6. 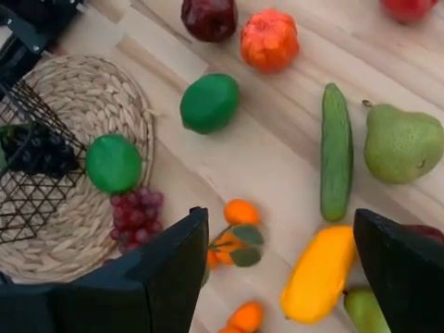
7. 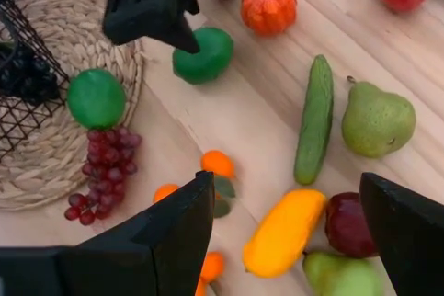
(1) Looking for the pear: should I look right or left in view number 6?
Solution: Right
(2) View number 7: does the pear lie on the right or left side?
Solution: Right
